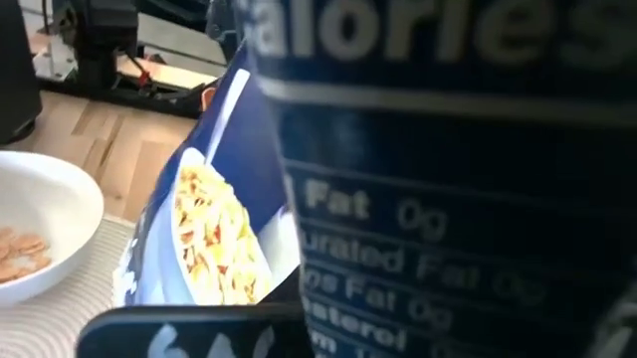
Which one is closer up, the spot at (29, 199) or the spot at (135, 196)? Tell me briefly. The spot at (29, 199), by the look of it.
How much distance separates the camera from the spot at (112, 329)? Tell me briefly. 35 millimeters, roughly.
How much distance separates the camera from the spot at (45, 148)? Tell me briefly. Roughly 396 millimeters.
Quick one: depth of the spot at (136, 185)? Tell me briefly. It's 414 millimeters away.
